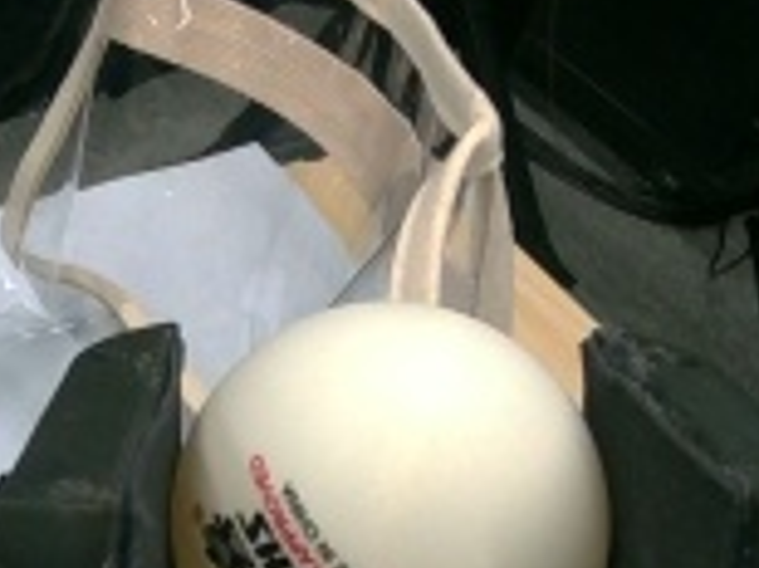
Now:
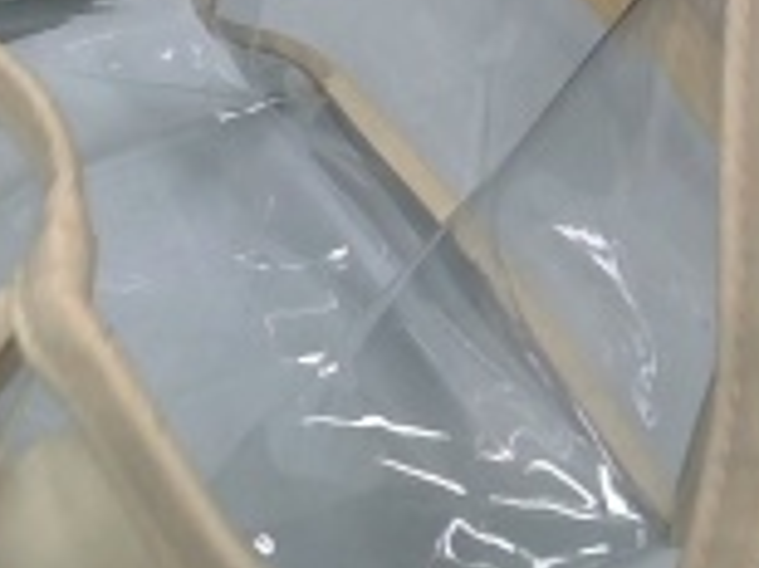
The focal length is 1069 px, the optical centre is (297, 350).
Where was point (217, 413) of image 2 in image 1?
out of view
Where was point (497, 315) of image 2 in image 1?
hidden
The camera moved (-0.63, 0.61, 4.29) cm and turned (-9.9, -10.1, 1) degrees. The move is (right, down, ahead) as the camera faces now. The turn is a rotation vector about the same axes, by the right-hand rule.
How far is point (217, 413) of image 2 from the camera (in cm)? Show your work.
Match in image 1: out of view, so can't triangulate
Depth by eye: about 31.6 cm
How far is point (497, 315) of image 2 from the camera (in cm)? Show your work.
Match in image 1: hidden, so can't triangulate
Depth by eye: about 33.4 cm
